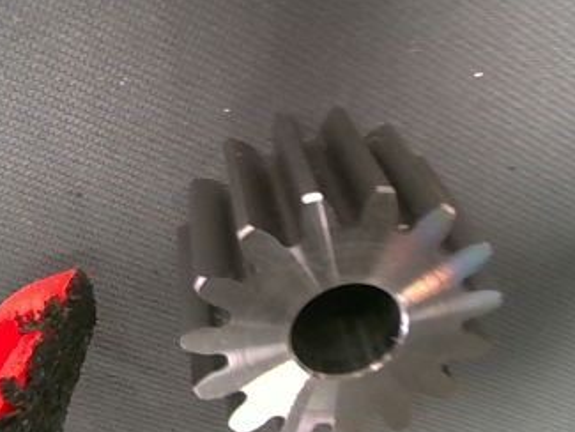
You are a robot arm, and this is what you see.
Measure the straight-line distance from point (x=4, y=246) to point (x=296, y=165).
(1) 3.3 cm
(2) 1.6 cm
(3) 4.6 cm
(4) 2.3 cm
3
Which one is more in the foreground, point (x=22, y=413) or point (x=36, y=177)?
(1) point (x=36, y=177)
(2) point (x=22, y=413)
2
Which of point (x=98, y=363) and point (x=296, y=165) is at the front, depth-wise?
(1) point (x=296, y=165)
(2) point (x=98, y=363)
1
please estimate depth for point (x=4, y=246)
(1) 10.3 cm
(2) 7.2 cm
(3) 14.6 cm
1
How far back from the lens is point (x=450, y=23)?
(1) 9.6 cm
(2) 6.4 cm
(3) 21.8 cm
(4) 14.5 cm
1
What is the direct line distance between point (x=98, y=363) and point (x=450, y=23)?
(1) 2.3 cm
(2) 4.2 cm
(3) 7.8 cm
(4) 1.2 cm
3
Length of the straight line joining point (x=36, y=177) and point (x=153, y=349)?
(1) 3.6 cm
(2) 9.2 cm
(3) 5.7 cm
1
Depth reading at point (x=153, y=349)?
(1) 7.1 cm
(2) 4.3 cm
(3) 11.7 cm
3
